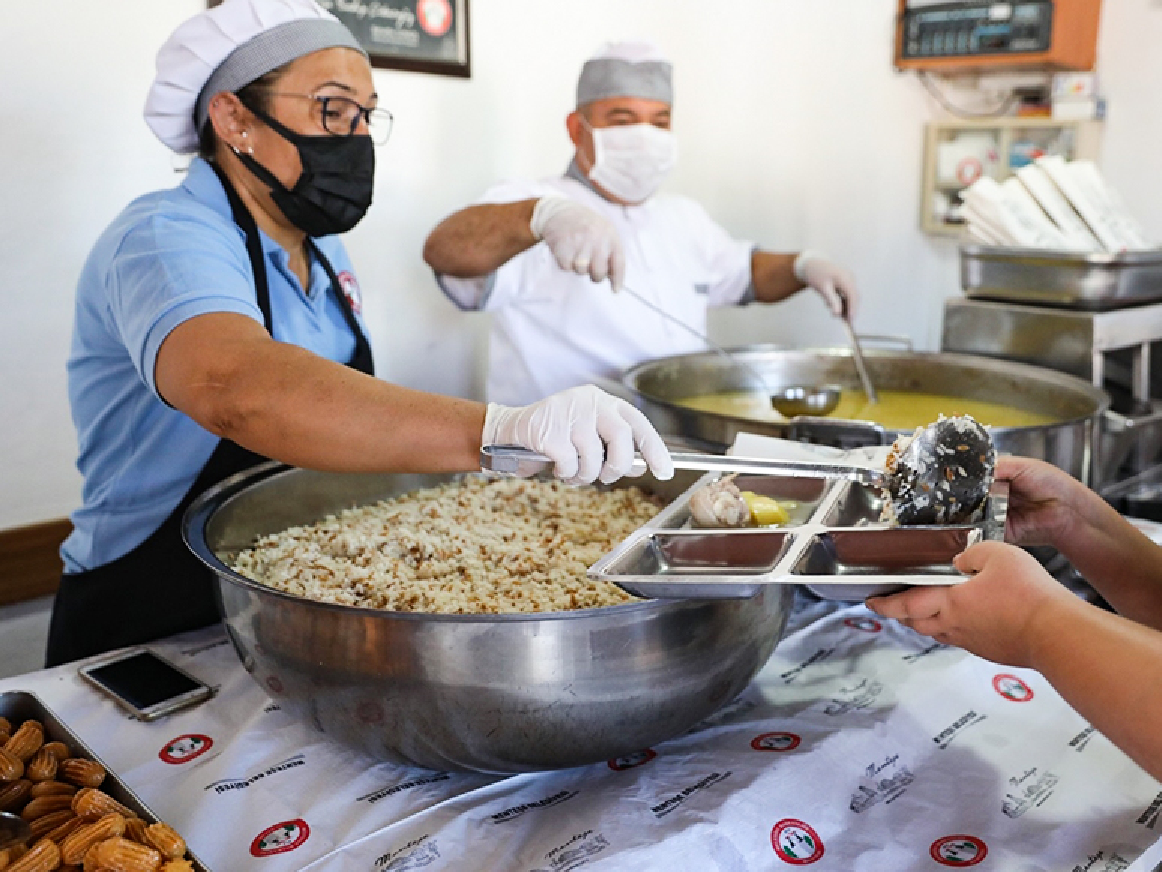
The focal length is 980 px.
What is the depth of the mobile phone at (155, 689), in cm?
117.5
